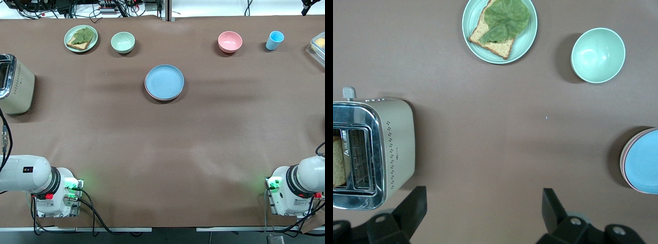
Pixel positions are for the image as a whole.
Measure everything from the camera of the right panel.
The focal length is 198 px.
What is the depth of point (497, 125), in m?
0.59
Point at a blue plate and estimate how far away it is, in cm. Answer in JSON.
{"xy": [645, 162], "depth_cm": 57.4}
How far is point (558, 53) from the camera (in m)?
0.55
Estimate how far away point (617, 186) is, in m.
0.61
